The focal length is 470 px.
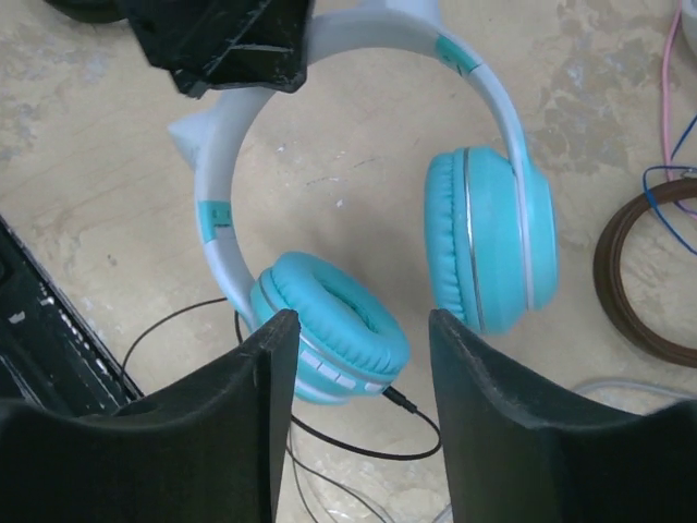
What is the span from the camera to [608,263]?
0.358m

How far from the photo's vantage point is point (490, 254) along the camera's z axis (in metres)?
0.197

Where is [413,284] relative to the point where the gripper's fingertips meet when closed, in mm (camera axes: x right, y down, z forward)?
(50, 2, 245)

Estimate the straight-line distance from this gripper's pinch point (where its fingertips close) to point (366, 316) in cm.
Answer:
9.9

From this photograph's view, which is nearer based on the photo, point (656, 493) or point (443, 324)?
point (656, 493)

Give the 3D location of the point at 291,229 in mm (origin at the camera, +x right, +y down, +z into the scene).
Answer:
(-49, -27, 409)

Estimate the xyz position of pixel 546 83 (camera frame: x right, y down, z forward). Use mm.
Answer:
(173, -155, 406)

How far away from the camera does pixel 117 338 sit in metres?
0.410

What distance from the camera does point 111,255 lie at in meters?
0.420

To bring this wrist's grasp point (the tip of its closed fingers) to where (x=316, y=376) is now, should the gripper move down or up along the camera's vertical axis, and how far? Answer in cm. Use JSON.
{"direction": "down", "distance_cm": 3.4}

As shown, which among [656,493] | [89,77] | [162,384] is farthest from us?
[89,77]

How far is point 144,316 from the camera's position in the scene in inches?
16.15

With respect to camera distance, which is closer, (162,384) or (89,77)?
(162,384)

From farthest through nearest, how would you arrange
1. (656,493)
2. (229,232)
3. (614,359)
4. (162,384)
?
(162,384) → (614,359) → (229,232) → (656,493)

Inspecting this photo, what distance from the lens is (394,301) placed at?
0.394m

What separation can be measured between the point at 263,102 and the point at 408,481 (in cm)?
30.3

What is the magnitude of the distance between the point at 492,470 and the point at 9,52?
0.556 meters

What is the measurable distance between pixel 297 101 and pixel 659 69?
0.317 meters

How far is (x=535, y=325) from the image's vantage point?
382 millimetres

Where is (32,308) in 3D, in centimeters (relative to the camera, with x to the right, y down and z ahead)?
(-27.3, 4.1, 41.6)

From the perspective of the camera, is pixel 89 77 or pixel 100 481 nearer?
pixel 100 481

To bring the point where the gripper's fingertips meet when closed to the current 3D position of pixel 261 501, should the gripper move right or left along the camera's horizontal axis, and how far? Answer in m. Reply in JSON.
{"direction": "left", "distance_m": 0.022}

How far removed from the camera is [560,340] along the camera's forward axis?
0.379 meters

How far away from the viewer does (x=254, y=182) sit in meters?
0.417

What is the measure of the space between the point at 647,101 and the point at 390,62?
8.88 inches

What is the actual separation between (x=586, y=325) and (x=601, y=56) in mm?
236

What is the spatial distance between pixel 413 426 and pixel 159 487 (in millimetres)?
349
